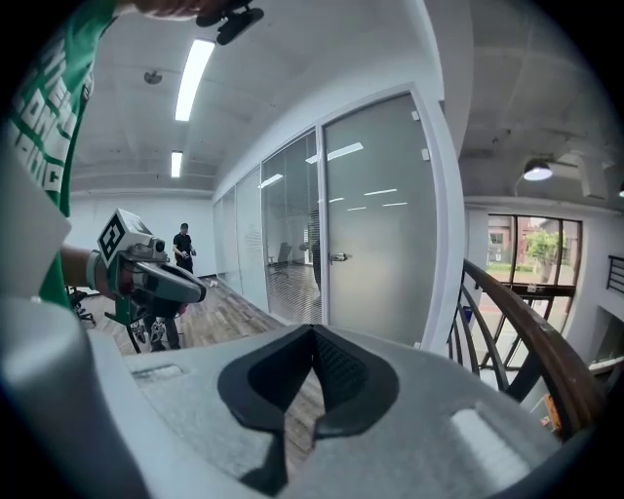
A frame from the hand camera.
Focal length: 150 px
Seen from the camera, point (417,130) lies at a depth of 0.748 m.
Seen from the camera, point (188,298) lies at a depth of 0.150 m.
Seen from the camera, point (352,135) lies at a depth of 1.091 m.
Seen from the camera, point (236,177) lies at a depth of 2.679 m.
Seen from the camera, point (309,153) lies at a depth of 1.396 m.
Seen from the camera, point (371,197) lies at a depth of 1.068 m.
